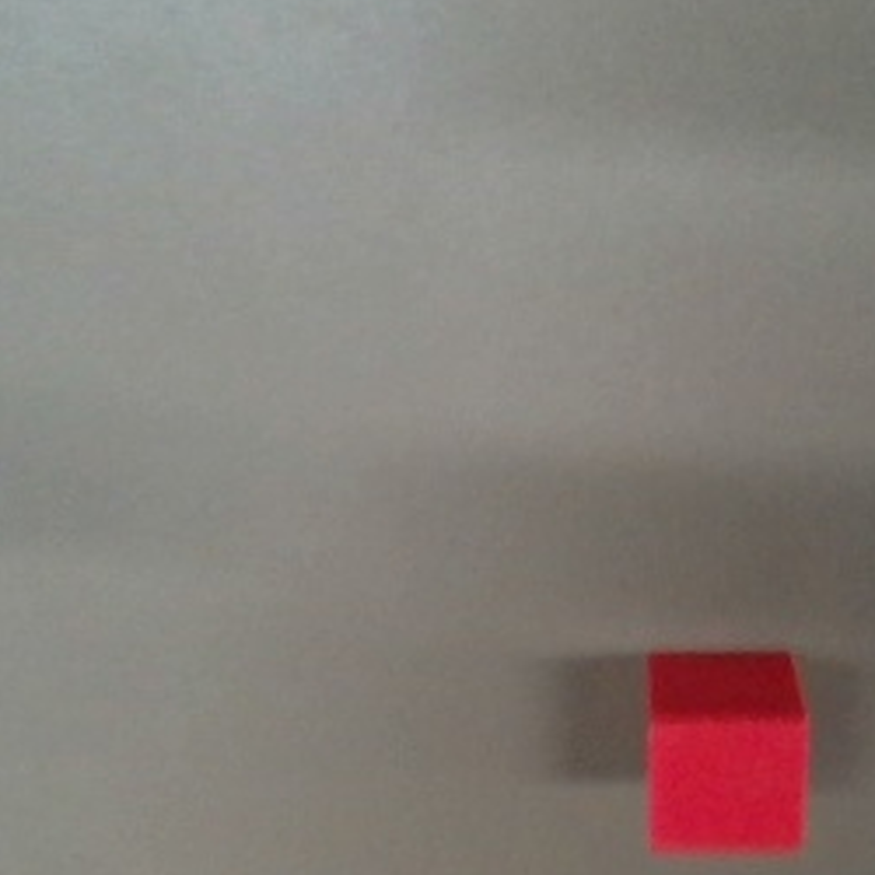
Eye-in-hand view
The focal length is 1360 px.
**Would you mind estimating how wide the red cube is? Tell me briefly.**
The true width of the red cube is 3.3 cm.

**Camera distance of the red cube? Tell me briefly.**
The depth of the red cube is 28.6 cm.

